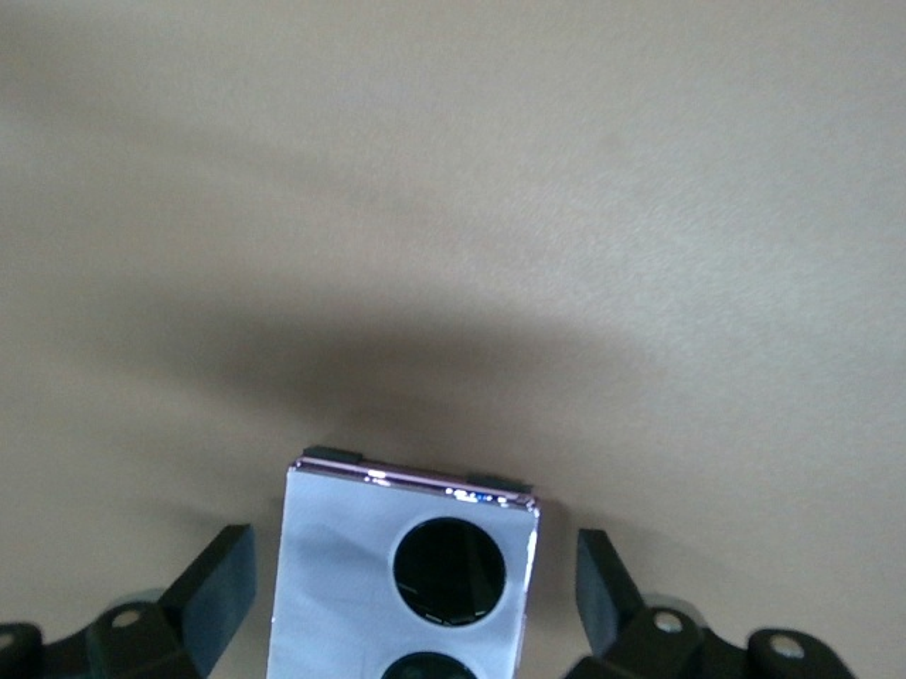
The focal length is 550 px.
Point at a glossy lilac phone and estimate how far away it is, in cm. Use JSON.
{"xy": [408, 575], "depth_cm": 15.3}
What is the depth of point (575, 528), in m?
0.168
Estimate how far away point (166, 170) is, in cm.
17.7
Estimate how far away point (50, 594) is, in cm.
19.0
